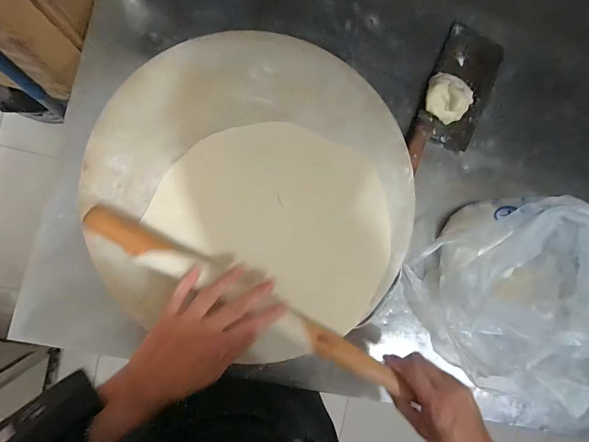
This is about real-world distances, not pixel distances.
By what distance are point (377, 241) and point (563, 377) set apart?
13.84 inches

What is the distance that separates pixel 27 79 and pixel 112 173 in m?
0.28

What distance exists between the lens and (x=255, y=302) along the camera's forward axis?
0.32 m

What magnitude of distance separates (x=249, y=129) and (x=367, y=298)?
239mm

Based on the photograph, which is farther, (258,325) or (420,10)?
(420,10)

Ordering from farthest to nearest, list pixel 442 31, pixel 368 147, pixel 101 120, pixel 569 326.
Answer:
pixel 442 31, pixel 569 326, pixel 368 147, pixel 101 120

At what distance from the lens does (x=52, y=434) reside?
0.722 ft

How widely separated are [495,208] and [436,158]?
4.80 inches

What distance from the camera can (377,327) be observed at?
506 millimetres

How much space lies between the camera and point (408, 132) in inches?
19.87

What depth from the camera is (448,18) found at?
510 mm

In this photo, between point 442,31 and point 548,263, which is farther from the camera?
point 442,31

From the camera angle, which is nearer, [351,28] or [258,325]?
[258,325]

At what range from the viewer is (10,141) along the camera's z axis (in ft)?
3.71

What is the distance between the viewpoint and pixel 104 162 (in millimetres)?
321

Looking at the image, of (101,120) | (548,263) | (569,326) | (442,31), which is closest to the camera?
(101,120)

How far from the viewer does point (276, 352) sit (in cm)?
36.4

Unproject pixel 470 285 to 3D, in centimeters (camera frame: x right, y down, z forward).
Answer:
(22.5, 8.3, 39.4)

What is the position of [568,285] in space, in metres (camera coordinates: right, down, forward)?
(0.391, 0.092, 0.440)

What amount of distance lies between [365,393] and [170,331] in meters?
0.34

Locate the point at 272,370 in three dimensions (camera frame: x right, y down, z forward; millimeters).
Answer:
(-35, 233, 478)

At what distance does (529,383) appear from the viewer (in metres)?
0.48

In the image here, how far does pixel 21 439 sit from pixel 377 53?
618 millimetres
